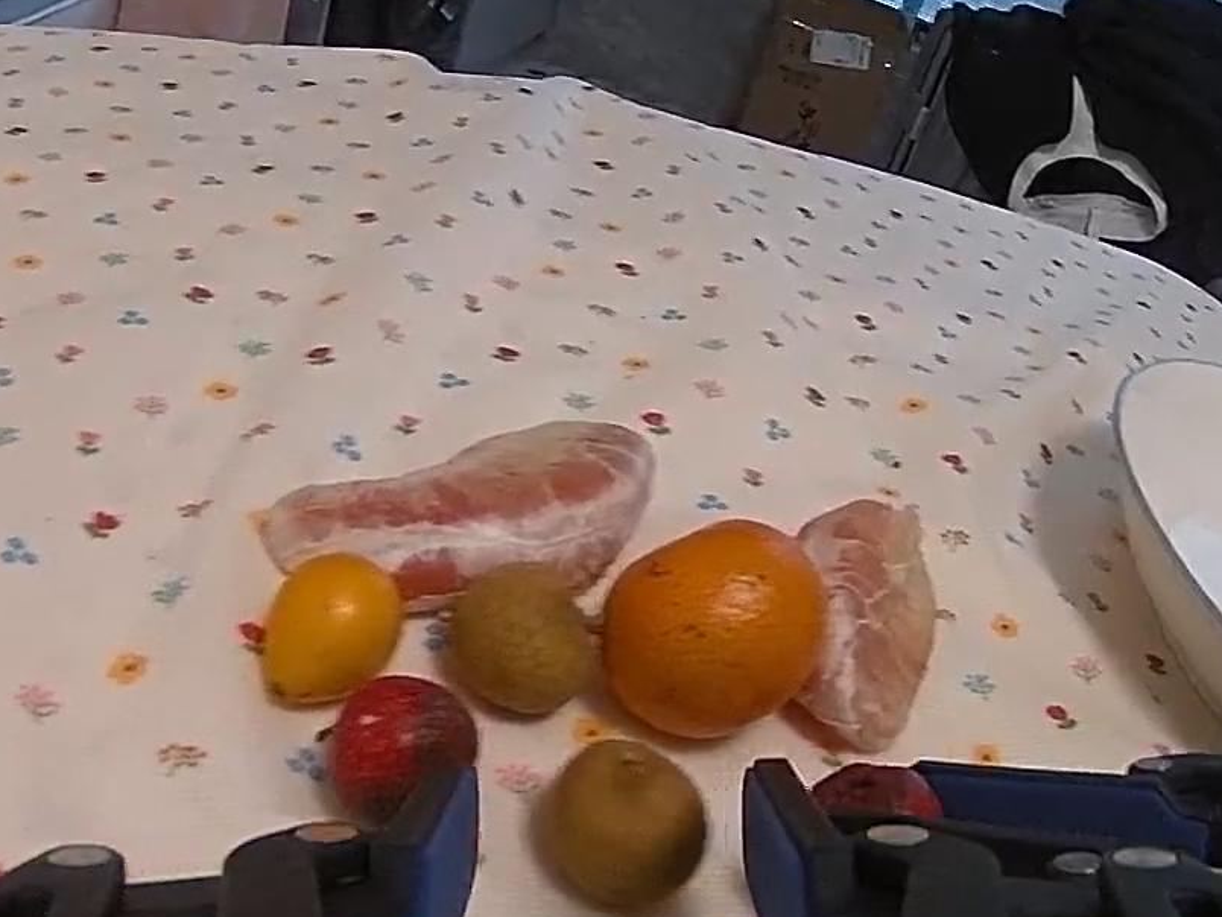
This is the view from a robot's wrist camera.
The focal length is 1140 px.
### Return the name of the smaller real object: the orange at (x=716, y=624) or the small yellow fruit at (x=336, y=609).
The small yellow fruit

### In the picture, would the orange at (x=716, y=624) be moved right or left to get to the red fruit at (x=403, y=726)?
Left

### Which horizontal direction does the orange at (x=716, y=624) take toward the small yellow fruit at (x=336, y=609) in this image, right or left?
Left

